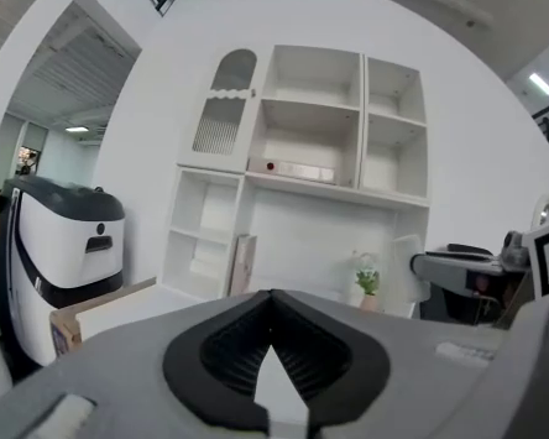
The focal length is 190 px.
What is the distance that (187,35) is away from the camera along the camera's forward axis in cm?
100.6

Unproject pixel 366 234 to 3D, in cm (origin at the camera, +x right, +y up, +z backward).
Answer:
(44.7, -7.8, -85.9)

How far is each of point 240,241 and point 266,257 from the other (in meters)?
0.24

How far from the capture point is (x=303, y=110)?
700mm

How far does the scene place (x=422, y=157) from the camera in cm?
62.5

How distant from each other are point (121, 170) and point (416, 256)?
1.54m

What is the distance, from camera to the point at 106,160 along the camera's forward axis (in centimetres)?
107.7

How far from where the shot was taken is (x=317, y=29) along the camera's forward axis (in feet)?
2.85

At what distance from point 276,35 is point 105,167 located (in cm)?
155.5

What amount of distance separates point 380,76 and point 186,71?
1.23m

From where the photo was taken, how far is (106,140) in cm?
108.8

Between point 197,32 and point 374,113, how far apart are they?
1.51m

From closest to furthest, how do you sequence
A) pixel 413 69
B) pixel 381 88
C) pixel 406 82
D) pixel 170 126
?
1. pixel 413 69
2. pixel 406 82
3. pixel 381 88
4. pixel 170 126

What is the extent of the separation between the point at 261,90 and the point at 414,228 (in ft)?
2.78

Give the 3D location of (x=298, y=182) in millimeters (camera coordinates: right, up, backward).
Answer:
(85, 130, -643)

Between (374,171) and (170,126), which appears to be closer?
(374,171)

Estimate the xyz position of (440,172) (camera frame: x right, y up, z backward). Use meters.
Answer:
(0.894, 0.230, -0.786)

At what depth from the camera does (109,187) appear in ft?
3.49

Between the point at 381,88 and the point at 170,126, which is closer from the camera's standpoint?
the point at 381,88

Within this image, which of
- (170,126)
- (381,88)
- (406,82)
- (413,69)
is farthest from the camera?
(170,126)

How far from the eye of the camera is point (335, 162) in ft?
2.84

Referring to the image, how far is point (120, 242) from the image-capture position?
862 millimetres

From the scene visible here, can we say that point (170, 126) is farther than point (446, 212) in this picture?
Yes
